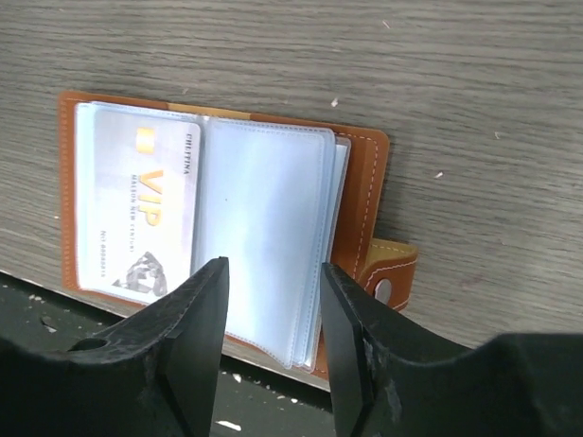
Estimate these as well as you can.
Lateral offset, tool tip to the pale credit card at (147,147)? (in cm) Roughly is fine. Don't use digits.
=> Six centimetres left.
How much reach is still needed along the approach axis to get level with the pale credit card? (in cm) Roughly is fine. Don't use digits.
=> Six centimetres.
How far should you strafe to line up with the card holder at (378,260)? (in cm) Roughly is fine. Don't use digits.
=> Four centimetres right.
